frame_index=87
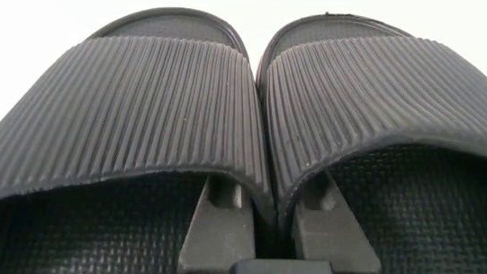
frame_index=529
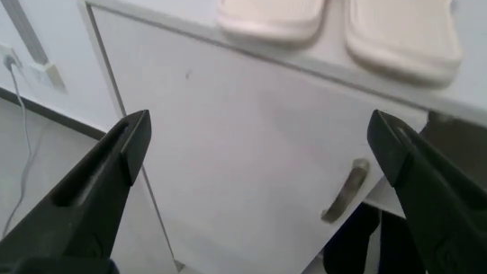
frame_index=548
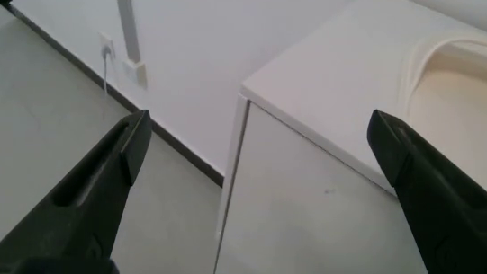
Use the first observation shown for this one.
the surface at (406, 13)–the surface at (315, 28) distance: 10 in.
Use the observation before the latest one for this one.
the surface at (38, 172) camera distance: 41 in.
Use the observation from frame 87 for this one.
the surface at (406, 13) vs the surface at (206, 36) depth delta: 8 in.
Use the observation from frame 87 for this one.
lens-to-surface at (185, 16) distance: 5 in.
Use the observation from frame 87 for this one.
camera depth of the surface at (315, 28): 6 in.
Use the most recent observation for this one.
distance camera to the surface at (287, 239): 15 in.
